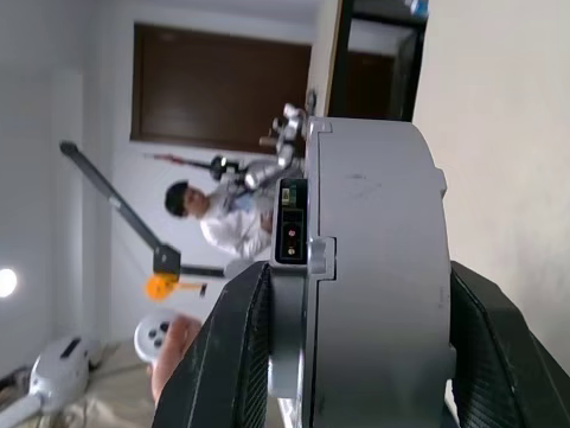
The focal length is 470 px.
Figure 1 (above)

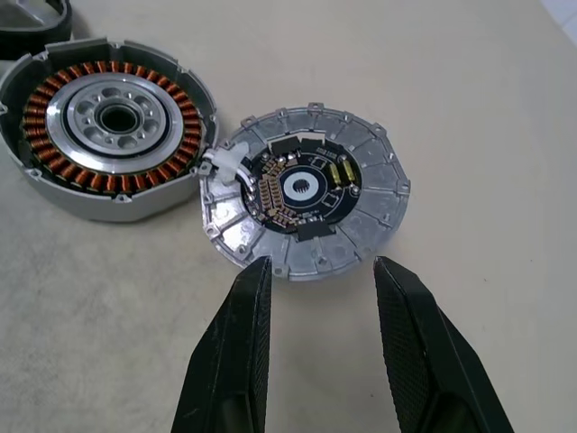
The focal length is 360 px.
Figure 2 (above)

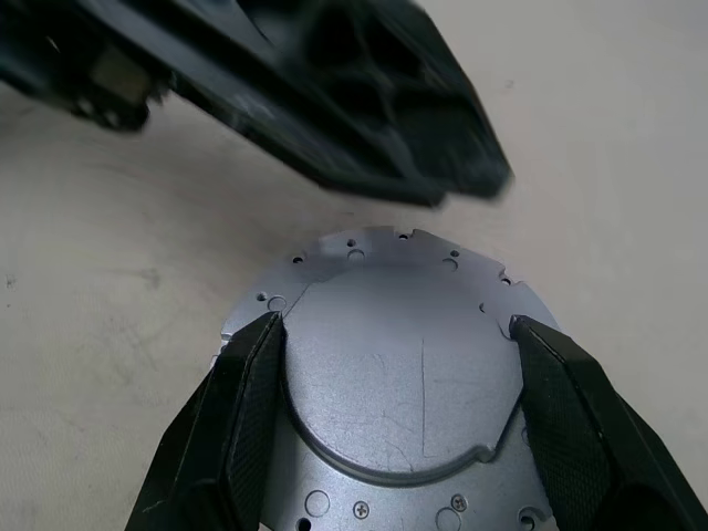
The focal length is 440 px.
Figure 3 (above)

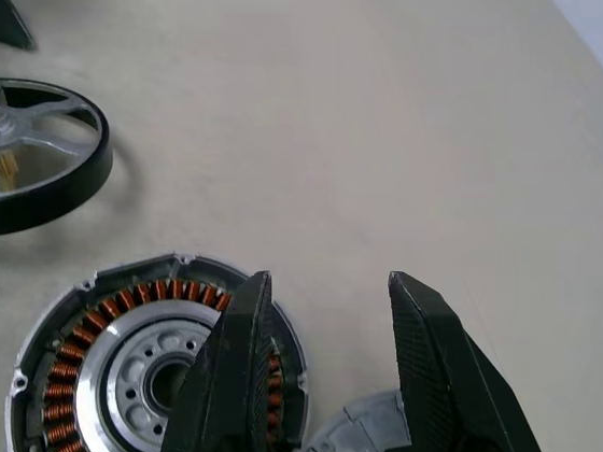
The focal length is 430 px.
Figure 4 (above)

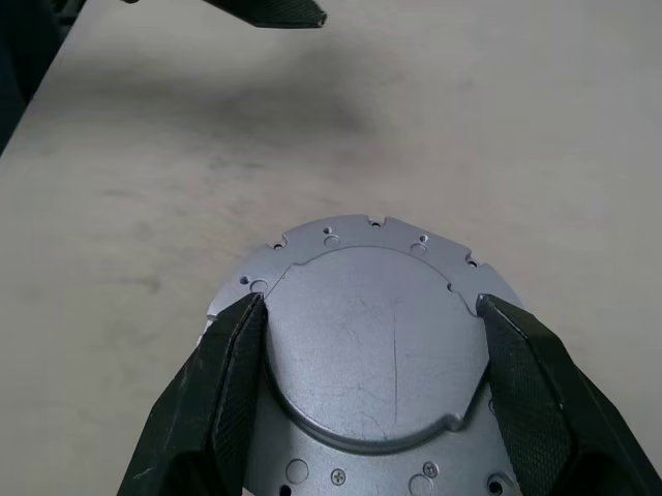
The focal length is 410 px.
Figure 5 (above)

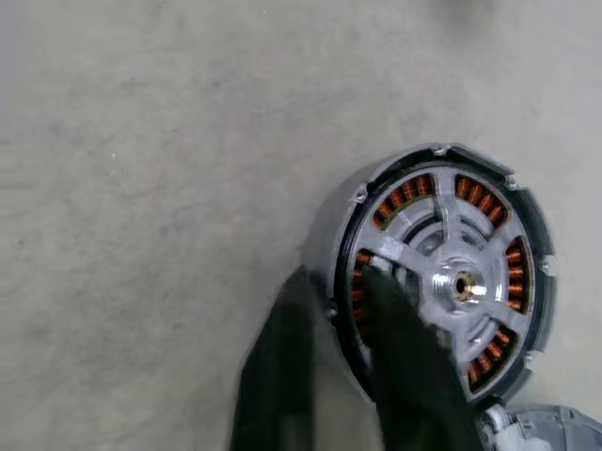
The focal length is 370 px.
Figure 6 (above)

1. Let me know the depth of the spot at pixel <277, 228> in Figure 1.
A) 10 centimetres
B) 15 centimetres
A)
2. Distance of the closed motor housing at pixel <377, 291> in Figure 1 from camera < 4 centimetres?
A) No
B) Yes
A)
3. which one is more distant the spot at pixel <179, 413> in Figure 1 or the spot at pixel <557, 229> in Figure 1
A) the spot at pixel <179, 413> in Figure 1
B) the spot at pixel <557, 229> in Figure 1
B)
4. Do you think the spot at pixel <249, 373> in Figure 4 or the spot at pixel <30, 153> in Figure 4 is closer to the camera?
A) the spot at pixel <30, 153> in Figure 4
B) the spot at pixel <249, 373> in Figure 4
B)
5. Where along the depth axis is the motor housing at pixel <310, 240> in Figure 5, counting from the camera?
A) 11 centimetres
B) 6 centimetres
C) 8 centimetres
A)
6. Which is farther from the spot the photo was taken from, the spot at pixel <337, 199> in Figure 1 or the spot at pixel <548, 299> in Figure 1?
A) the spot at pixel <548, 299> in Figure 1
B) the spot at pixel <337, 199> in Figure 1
A)
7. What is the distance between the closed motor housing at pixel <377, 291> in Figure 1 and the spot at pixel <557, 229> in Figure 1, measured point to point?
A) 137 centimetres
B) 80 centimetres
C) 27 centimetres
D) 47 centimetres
C)
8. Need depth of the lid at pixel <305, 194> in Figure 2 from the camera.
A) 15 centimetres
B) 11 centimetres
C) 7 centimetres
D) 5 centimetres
A)
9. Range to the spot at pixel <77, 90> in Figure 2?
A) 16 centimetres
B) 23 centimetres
A)
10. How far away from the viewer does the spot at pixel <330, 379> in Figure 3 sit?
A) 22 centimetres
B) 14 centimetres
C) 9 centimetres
C)
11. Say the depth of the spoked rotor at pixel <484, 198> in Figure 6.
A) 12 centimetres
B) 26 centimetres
A)
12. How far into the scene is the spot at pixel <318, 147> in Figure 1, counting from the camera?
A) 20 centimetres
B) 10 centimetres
B)
